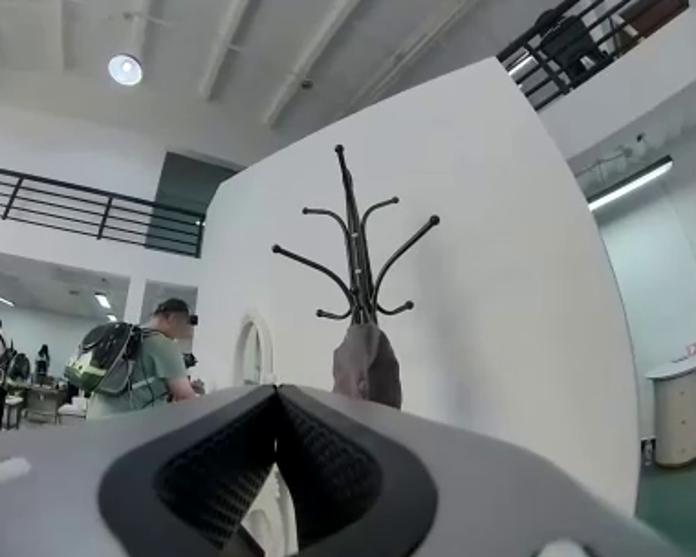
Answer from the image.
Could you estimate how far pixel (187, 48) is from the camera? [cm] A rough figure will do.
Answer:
Close to 337 cm.
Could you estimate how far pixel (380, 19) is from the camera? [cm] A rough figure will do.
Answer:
Close to 360 cm.
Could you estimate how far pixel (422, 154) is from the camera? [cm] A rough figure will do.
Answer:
Close to 90 cm.
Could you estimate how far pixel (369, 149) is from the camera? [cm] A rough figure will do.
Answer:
Close to 112 cm.
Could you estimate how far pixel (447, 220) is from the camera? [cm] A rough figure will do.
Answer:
Close to 80 cm.
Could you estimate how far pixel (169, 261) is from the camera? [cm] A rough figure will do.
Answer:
Close to 353 cm.
